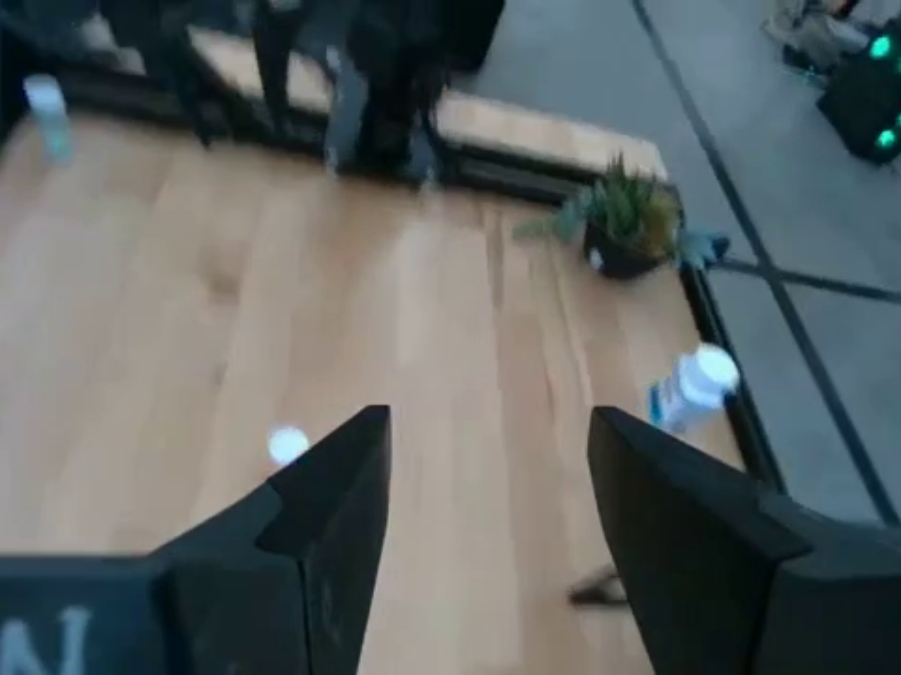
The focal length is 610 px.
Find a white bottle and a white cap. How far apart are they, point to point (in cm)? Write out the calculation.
White bottle: at (687, 394), depth ≈ 52.8 cm
White cap: at (45, 100), depth ≈ 53.3 cm
Offset across the image ≈ 62.3 cm
Depth offset = 53.3 − 52.8 = 0.5 cm
Total distance = √(offset across the image² + depth offset²) = √(62.3² + 0.5²) = 62.3 cm
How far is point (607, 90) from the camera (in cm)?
287.0
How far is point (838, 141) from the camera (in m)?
3.185
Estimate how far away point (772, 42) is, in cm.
383.8
